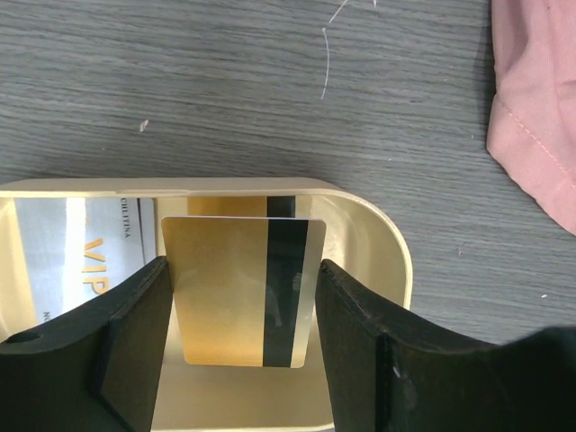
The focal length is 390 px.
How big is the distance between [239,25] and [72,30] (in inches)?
2.76

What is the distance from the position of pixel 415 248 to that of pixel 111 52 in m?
0.166

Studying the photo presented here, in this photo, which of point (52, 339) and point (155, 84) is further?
point (155, 84)

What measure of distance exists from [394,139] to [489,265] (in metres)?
0.082

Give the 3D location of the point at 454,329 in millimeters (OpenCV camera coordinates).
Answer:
(86, 59, 210)

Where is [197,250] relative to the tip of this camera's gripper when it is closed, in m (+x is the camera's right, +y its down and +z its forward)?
(-0.014, -0.008, -0.012)

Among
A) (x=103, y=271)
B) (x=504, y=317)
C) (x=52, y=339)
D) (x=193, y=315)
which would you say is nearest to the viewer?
(x=52, y=339)

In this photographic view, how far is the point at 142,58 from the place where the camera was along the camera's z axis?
0.161 m

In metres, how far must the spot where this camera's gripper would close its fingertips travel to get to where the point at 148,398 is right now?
0.057

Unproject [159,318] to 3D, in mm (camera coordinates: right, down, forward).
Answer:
(-41, 33, 121)

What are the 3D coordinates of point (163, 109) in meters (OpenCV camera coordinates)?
(-0.055, -0.047, 0.166)

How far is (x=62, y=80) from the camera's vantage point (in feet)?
0.518

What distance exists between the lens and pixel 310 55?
0.558 ft

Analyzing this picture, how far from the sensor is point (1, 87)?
0.508 ft

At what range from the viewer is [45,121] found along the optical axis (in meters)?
0.160

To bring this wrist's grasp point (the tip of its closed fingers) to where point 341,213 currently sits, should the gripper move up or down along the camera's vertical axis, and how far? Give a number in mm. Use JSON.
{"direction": "up", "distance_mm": 21}

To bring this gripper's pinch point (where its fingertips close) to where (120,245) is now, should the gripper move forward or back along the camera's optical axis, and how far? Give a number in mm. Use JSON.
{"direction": "forward", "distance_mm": 21}

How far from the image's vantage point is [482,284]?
206 mm

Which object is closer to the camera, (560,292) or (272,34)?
(272,34)

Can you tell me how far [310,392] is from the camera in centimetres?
18.0

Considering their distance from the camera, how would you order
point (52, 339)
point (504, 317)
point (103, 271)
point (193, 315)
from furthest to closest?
point (504, 317) → point (103, 271) → point (193, 315) → point (52, 339)

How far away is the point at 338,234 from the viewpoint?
18.7 centimetres

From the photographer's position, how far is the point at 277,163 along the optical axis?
178 mm

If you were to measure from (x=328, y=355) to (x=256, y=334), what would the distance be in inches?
1.74

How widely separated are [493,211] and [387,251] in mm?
71

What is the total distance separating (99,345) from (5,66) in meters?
0.146
